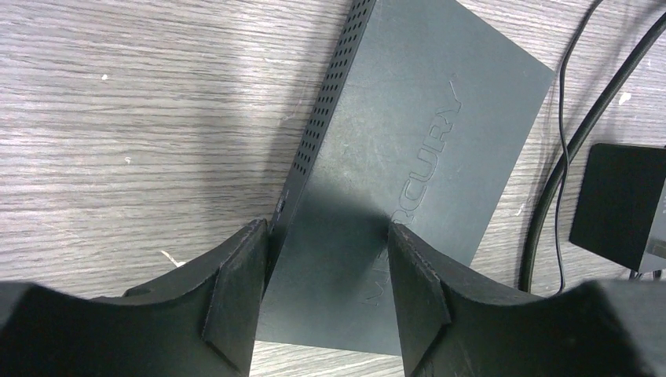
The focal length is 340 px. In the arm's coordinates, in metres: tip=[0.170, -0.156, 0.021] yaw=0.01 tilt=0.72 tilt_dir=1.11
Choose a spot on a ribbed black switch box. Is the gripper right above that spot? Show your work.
Ribbed black switch box: at (618, 228)
Where the gripper would land: (327, 231)
Offset right in the image ≈ 0.185 m
Offset up in the image ≈ -0.018 m
Image right, in the arm's axes = (cos(yaw), sin(yaw)) = (cos(0.01), sin(0.01)) = (1.000, 0.010)
Image up, in the arm's axes = (-sin(yaw), cos(yaw)) = (-0.010, 1.000)
Move = offset right × image right + offset up × image up = 0.185 × (1.000, 0.010) + (-0.018) × (-0.010, 1.000) = (0.185, -0.016) m
New position = tip + move = (0.170, -0.156) + (0.185, -0.016) = (0.355, -0.172) m
Distance to move = √(0.185² + (-0.016)²) = 0.186 m
Lined up (within 0.02 m)? 0.186 ≥ 0.02, so no
